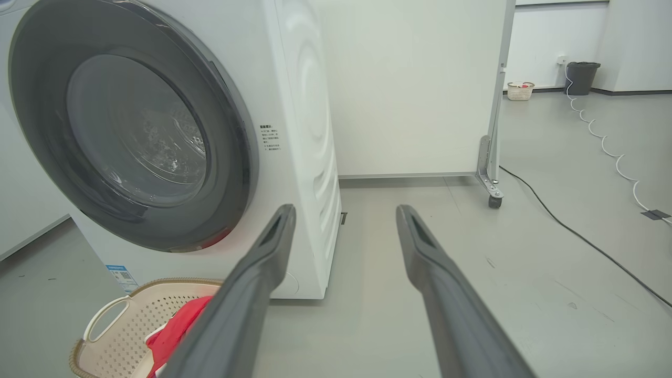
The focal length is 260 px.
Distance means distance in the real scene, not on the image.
distance point column 470, row 137 to point column 161, row 120: 93 cm.
which farther point column 261, row 84 or point column 165, row 342: Point column 165, row 342.
farther target (point column 307, row 91, point column 550, row 80): Point column 550, row 80.
foreground pick, point column 470, row 137 vs point column 161, row 120: Point column 161, row 120.
point column 226, row 233 camera distance: 48 cm.
